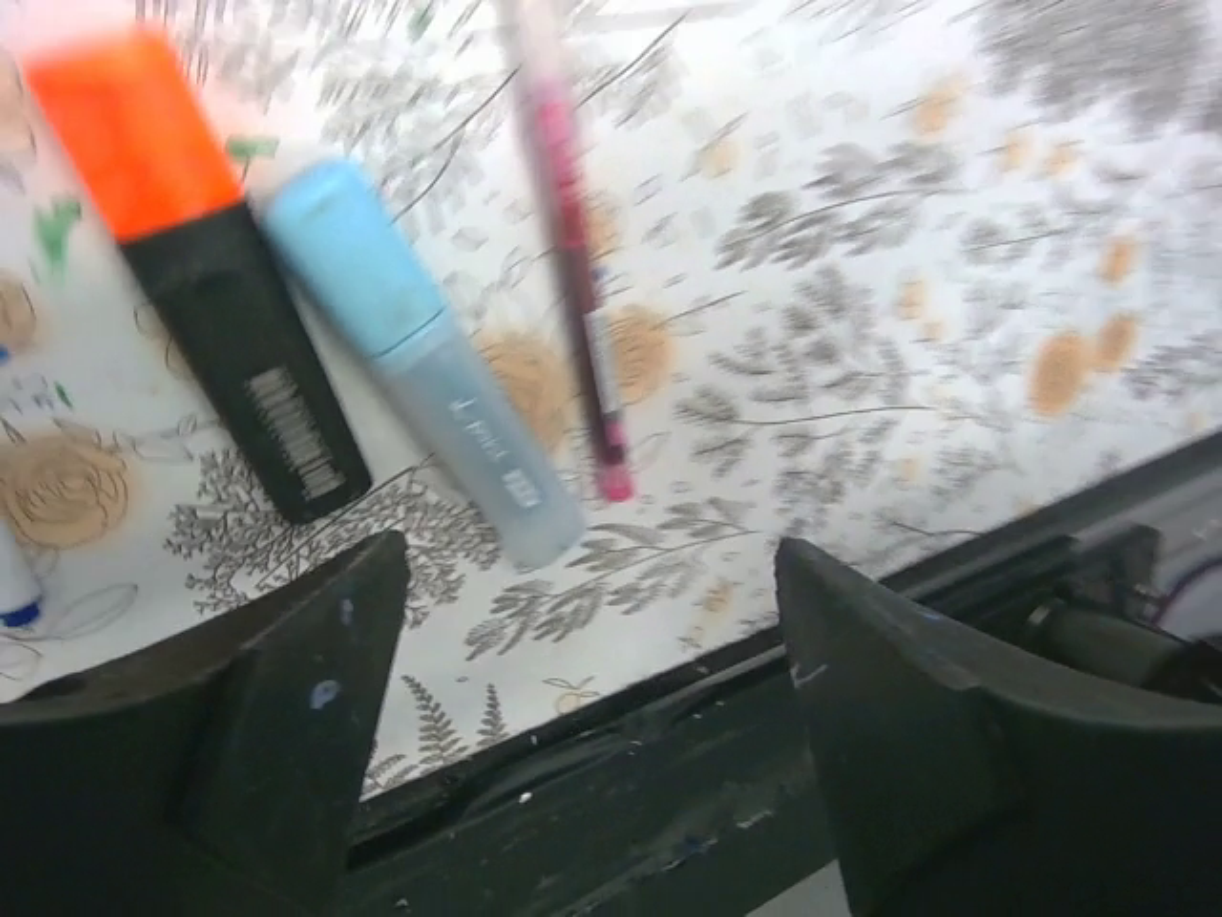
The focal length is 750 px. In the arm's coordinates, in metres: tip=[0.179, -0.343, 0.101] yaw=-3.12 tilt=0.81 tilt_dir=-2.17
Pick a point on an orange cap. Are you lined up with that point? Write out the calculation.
Orange cap: pixel (117, 96)
Spot straight below the gripper: (477, 487)
Error right in the image ≈ -0.070 m
Error up in the image ≈ 0.088 m
Image right, in the arm's axes = (cos(yaw), sin(yaw)) = (cos(-3.12), sin(-3.12)) = (-1.000, -0.022)
Image up, in the arm's axes = (-sin(yaw), cos(yaw)) = (0.022, -1.000)
Move = error right × image right + error up × image up = -0.070 × (-1.000, -0.022) + 0.088 × (0.022, -1.000) = (0.072, -0.086) m
New position = tip + move = (0.179, -0.343) + (0.072, -0.086) = (0.251, -0.429) m
Length of the move = √(0.072² + (-0.086)²) = 0.112 m
Lined up (within 0.02 m)? 0.112 ≥ 0.02, so no
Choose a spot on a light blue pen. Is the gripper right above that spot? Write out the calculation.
Light blue pen: pixel (329, 228)
Spot straight below the gripper: (477, 487)
Error right in the image ≈ -0.035 m
Error up in the image ≈ 0.064 m
Image right, in the arm's axes = (cos(yaw), sin(yaw)) = (cos(-3.12), sin(-3.12)) = (-1.000, -0.022)
Image up, in the arm's axes = (-sin(yaw), cos(yaw)) = (0.022, -1.000)
Move = error right × image right + error up × image up = -0.035 × (-1.000, -0.022) + 0.064 × (0.022, -1.000) = (0.036, -0.063) m
New position = tip + move = (0.179, -0.343) + (0.036, -0.063) = (0.215, -0.406) m
Length of the move = √(0.036² + (-0.063)²) = 0.073 m
Lined up (within 0.02 m)? 0.073 ≥ 0.02, so no
